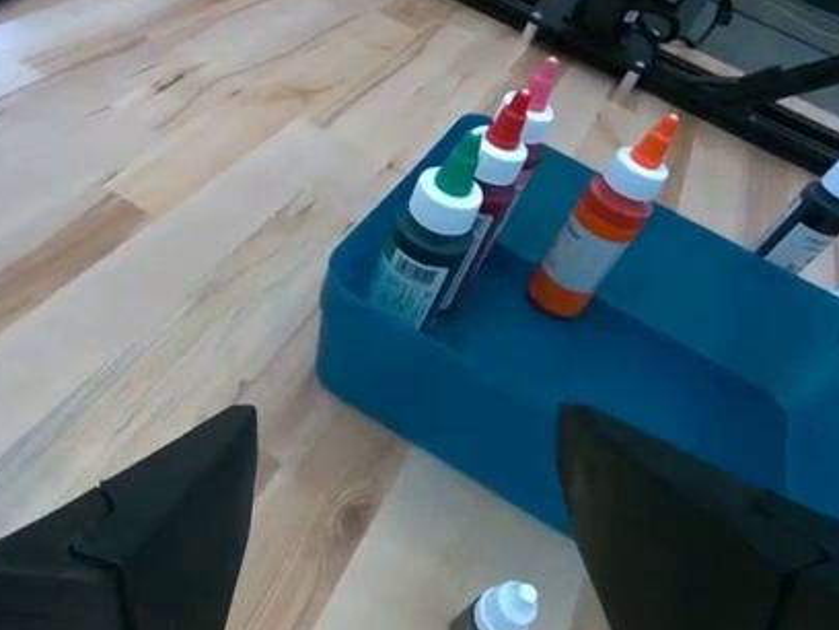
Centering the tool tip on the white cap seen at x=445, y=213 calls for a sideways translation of 26 millimeters to the right.
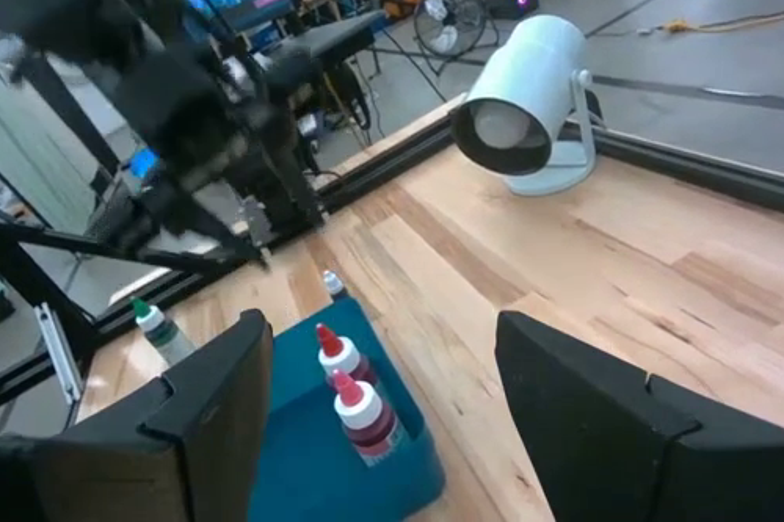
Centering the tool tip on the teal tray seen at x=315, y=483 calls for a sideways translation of 28 millimeters to the left.
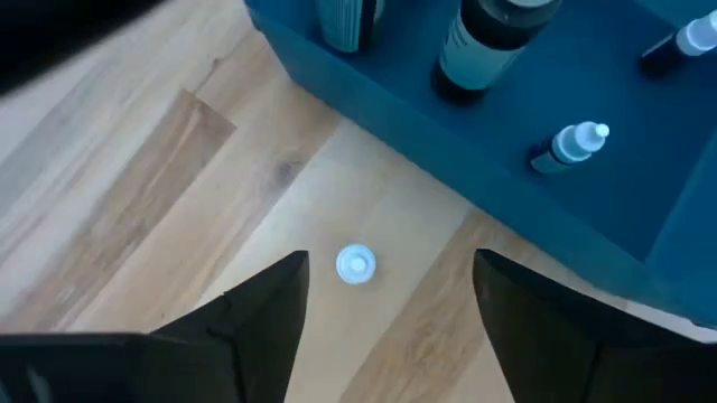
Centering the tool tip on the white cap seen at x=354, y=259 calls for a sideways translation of 13 millimeters to the left.
